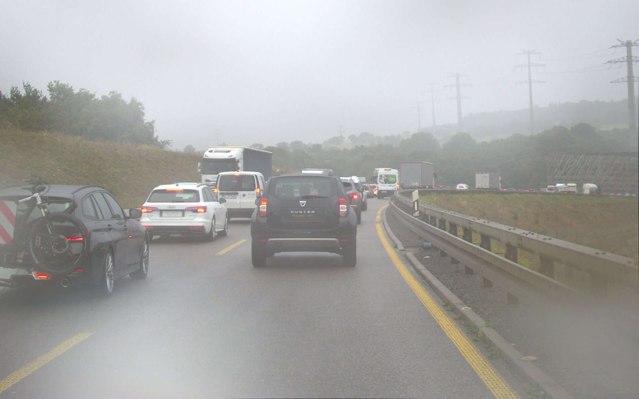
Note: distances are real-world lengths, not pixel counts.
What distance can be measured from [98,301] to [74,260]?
59cm

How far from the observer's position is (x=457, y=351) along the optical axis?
9918 millimetres

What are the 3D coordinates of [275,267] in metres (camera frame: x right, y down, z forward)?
(-0.70, 1.18, 18.93)

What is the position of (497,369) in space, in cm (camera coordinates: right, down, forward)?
(143, 138, 907)

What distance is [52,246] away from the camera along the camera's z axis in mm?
12907

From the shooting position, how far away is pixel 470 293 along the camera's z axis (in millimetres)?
14374

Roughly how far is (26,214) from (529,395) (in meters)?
6.73

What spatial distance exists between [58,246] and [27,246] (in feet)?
1.23

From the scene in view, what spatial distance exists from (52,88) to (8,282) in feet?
7.16

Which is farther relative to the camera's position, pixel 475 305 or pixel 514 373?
pixel 475 305

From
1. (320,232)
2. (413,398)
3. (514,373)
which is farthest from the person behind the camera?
(320,232)

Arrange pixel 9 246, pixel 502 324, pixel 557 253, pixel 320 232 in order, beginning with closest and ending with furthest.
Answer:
1. pixel 557 253
2. pixel 502 324
3. pixel 9 246
4. pixel 320 232

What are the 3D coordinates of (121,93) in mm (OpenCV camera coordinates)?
(-2215, -1146, 12873)

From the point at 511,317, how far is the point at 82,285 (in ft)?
15.6

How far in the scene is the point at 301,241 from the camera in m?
18.6

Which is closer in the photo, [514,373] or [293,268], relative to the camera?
[514,373]

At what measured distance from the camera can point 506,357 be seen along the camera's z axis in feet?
31.0

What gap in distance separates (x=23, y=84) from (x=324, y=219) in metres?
7.04

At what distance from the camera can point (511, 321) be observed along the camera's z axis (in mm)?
11404

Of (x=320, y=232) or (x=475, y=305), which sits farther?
(x=320, y=232)

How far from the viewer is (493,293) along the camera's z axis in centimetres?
1389

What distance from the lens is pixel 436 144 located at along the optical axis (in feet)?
80.2

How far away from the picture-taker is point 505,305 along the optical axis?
12.6 meters
